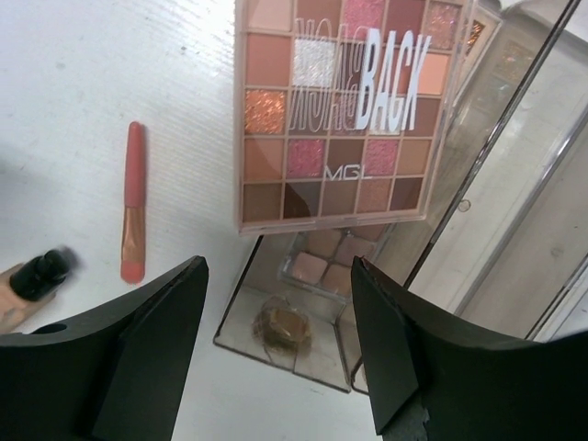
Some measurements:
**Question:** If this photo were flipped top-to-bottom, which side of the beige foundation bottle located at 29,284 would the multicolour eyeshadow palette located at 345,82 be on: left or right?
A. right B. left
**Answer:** A

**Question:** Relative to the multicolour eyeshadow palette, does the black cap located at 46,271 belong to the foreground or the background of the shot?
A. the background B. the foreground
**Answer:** A

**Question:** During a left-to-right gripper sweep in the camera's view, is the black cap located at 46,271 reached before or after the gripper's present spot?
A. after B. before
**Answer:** B

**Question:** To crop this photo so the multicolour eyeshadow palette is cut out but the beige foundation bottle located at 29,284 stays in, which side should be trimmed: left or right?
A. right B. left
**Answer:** A

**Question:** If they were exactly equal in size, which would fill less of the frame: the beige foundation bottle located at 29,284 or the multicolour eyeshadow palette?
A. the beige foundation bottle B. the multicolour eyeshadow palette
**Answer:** A

